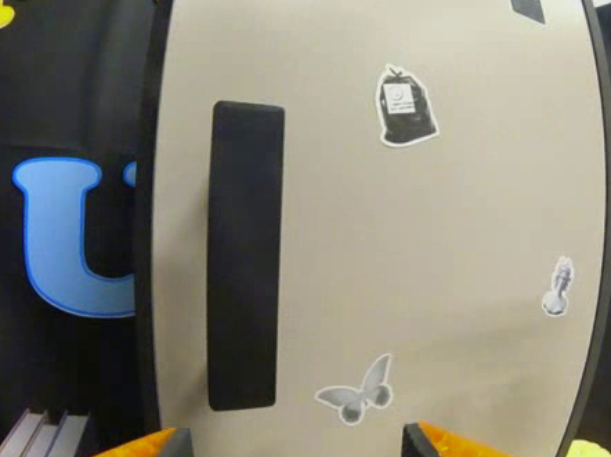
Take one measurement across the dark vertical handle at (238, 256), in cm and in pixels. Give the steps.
True span ≈ 4.1 cm
Edges: (208, 255), (278, 258)
Span in the image = √((278 - 208)² + (258 - 255)²) = 70 px
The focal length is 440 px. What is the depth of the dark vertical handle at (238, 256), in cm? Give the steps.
Distance = focal length × true span / span in the image = 440 × 4.1 / 70 = 25.8 cm
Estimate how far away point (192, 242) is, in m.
0.250
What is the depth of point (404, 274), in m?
0.275
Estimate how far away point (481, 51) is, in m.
0.282
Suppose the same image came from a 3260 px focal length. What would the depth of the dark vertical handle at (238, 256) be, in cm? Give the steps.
Distance = focal length × true span / span in the image = 3260 × 4.1 / 70 = 190.9 cm
